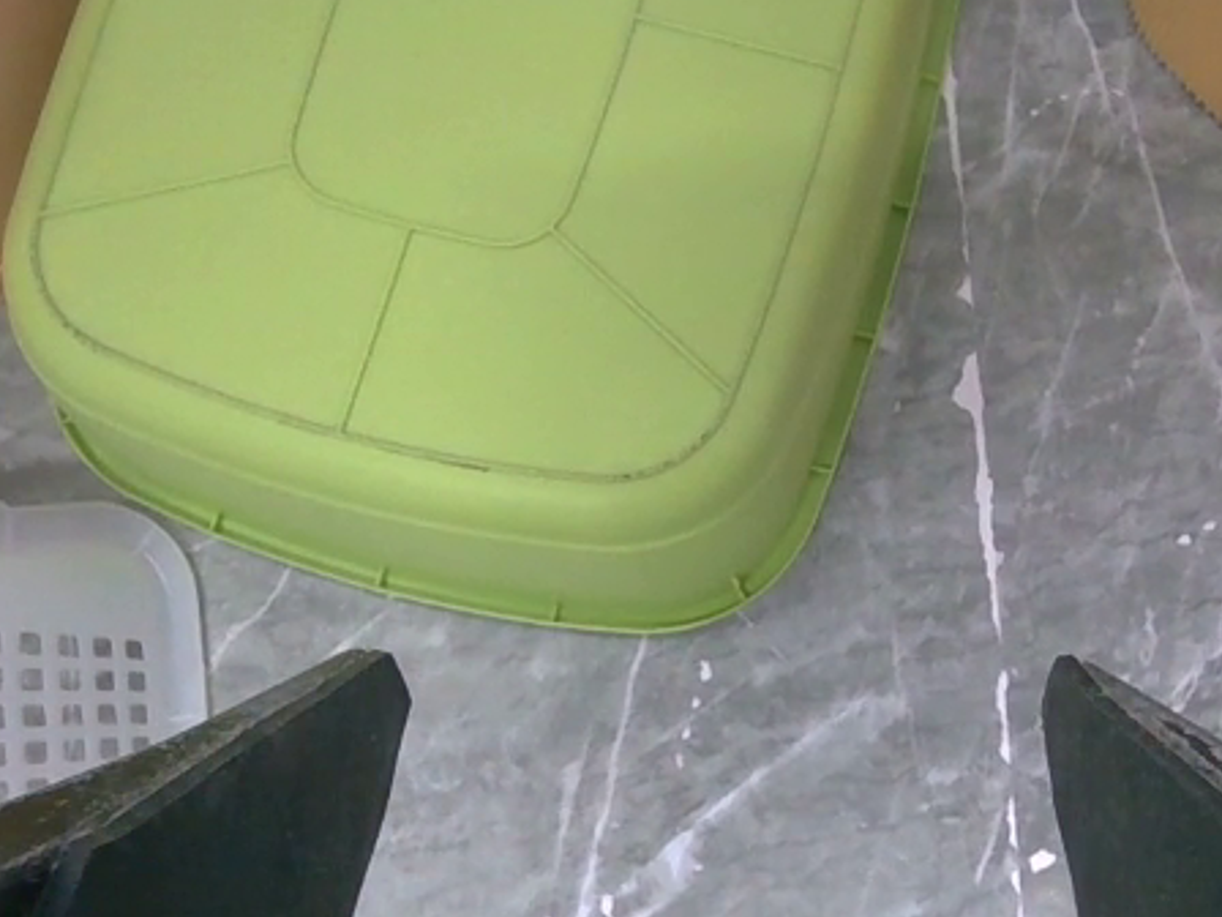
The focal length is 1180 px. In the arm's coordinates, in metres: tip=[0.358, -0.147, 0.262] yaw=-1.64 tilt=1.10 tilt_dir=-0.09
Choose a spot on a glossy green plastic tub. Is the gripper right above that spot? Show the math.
Glossy green plastic tub: at (475, 173)
Going straight down, the gripper lands at: (720, 746)
Error right in the picture ~ -0.075 m
Error up in the picture ~ 0.161 m
Picture right, in the arm's axes = (cos(yaw), sin(yaw)) = (cos(-1.64), sin(-1.64)) = (-0.069, -0.998)
Picture up, in the arm's axes = (-sin(yaw), cos(yaw)) = (0.998, -0.069)
Move = error right * picture right + error up * picture up = -0.075 * (-0.069, -0.998) + 0.161 * (0.998, -0.069) = (0.166, 0.064) m
Goal = tip + move = (0.358, -0.147) + (0.166, 0.064) = (0.524, -0.083) m
Distance to move = sqrt(0.166**2 + 0.064**2) = 0.178 m
Lined up (within 0.02 m)? 0.178 >= 0.02, so no
